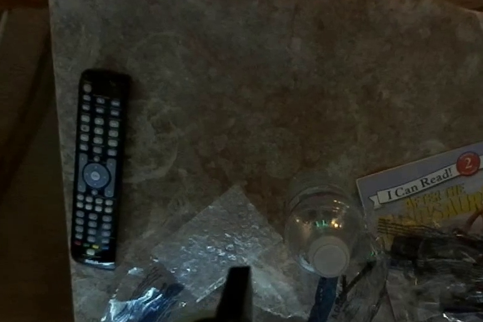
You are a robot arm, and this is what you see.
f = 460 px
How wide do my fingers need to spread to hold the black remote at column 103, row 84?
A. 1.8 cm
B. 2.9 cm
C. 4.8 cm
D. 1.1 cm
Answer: C
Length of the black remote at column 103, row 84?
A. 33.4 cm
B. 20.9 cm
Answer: B
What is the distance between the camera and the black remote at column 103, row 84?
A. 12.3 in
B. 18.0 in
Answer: B
